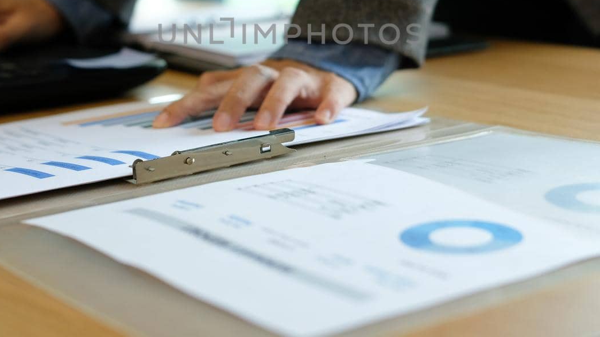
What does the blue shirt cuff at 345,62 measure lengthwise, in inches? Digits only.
3.5
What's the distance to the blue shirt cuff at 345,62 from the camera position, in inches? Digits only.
42.7
